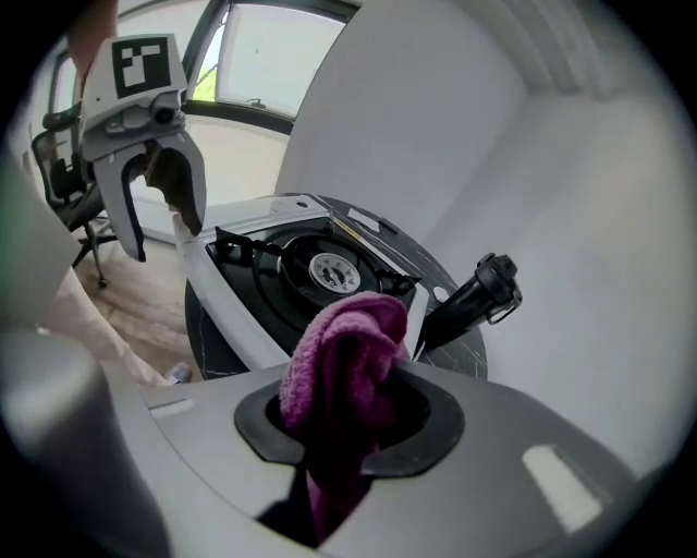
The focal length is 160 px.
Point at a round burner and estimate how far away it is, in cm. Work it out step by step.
Pixel: (332, 271)
Opposite edges: (311, 260), (358, 286)
Span in the image = √((358 - 311)² + (286 - 260)²) = 54 px
Actual span ≈ 6.8 cm
Depth = focal length · actual span / span in the image = 160 · 6.8 / 54 = 20.1 cm
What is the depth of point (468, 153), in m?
0.72
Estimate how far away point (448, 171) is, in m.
0.81
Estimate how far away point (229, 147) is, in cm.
79.6
